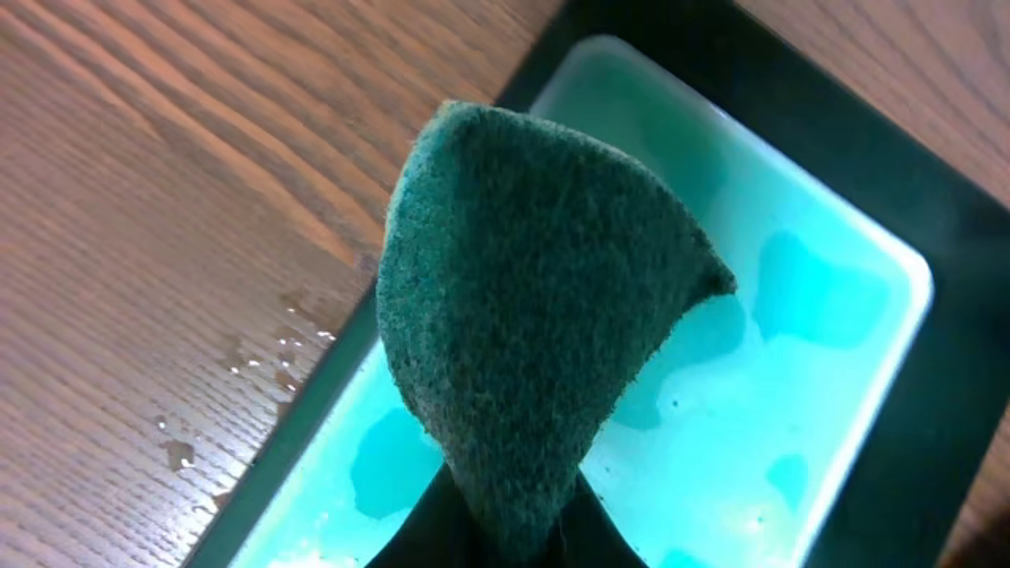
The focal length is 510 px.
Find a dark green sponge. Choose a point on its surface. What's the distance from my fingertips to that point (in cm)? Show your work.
Where the fingertips would meet: at (504, 466), depth ≈ 9.5 cm
Dark green sponge: at (548, 267), depth ≈ 7.2 cm
Ahead = object depth - fingertip depth = 7.2 - 9.5 = -2.3 cm
Right of the fingertips ≈ 0.6 cm
Down from the fingertips ≈ -3.6 cm
Total distance = sqrt(ahead^2 + right^2 + down^2) = sqrt((-2.3)^2 + 0.6^2 + (-3.6)^2) = 4.3 cm
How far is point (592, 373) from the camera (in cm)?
7.2
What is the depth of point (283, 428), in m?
0.162
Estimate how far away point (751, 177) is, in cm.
19.2
